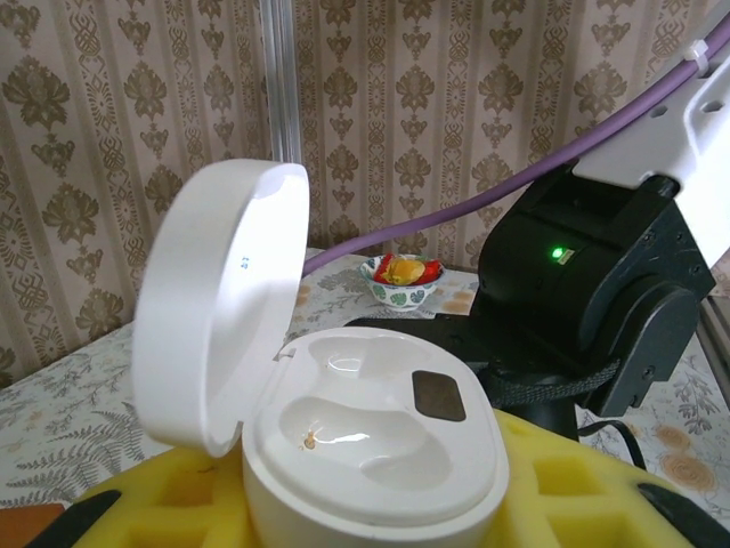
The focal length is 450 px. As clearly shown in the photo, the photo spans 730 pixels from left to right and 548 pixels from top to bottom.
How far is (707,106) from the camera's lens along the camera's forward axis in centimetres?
17.0

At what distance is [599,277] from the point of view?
0.16m

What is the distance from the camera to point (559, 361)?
0.17 metres

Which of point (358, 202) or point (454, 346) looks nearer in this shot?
point (454, 346)

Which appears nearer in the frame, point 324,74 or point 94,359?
point 94,359

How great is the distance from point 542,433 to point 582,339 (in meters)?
0.10

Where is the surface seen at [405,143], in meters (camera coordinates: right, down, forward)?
(0.065, -0.232, 0.786)

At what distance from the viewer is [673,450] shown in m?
0.39

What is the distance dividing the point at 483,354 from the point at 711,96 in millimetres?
133

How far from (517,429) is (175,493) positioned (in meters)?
0.06

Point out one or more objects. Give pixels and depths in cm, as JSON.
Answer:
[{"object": "white charging case", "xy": [376, 422], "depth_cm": 6.5}]

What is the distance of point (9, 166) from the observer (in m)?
0.47

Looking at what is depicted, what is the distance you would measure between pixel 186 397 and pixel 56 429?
1.584 ft

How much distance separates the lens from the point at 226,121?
74.2 centimetres

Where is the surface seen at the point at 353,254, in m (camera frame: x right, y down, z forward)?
(-0.031, -0.040, 0.868)

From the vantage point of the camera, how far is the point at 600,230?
170 mm

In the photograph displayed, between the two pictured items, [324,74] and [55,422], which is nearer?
[55,422]

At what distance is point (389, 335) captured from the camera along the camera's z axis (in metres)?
0.09
